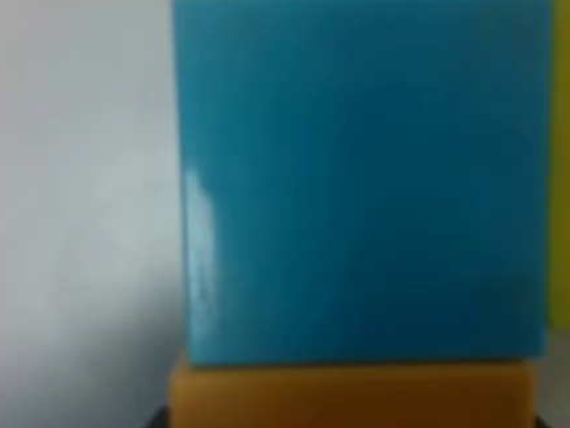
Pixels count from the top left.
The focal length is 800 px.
If I'm looking through this camera, how far away is the blue block located at x=361, y=174?
1. 5.0 centimeters
2. 9.1 centimeters
-> 2
Less than 6 centimeters between the lens and point x=354, y=141?
1. Yes
2. No
-> 2
Need depth of point x=489, y=99 from the camera.
1. 30.7 centimeters
2. 9.0 centimeters
3. 16.7 centimeters
-> 2
How far off is point x=150, y=333 from whoever took this picture?
1. 13.2 centimeters
2. 4.5 centimeters
3. 22.7 centimeters
4. 7.7 centimeters
-> 1
Is point x=13, y=59 nearer than 20 centimeters to the camera or not?
1. Yes
2. No
-> 1
Which one is more distant from the lens: point x=16, y=383 or point x=528, y=106?
1. point x=528, y=106
2. point x=16, y=383
-> 2
